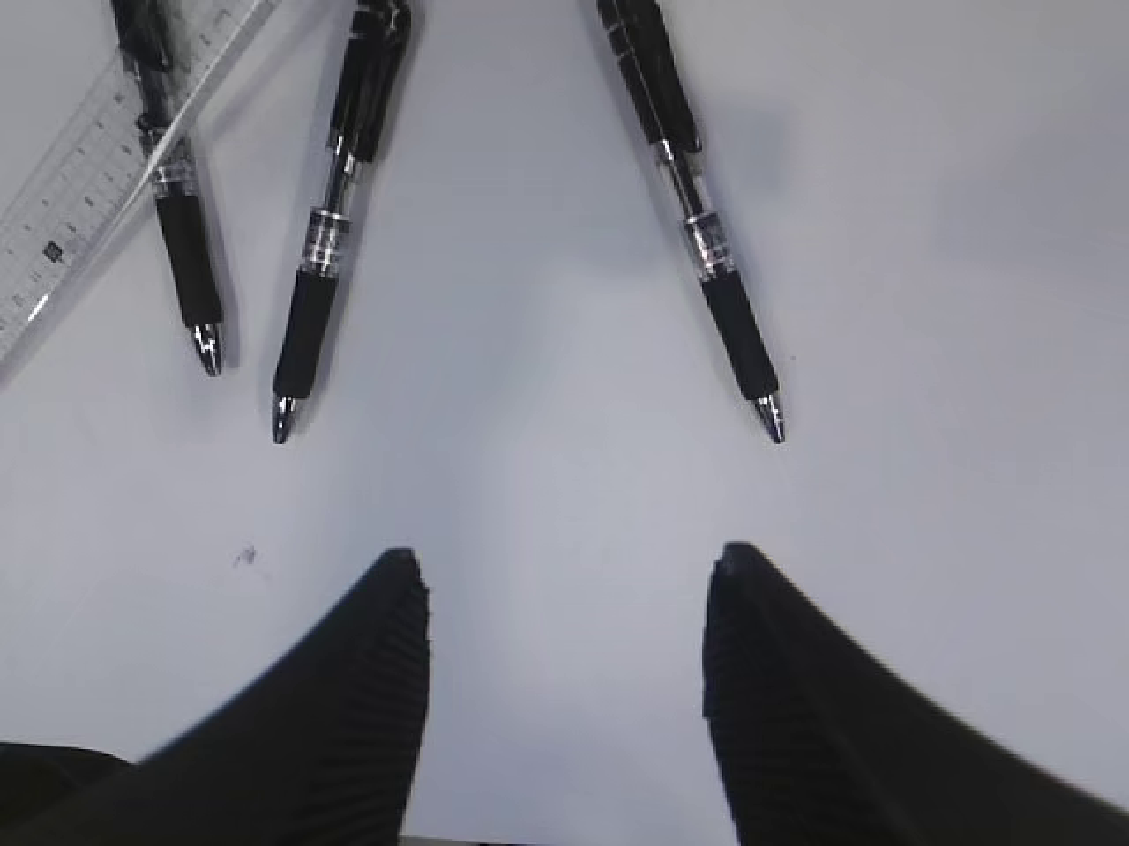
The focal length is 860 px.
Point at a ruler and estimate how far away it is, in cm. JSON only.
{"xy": [96, 168], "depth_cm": 25.7}
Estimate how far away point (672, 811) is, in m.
0.292
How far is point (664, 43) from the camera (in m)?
0.244
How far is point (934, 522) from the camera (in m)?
0.272
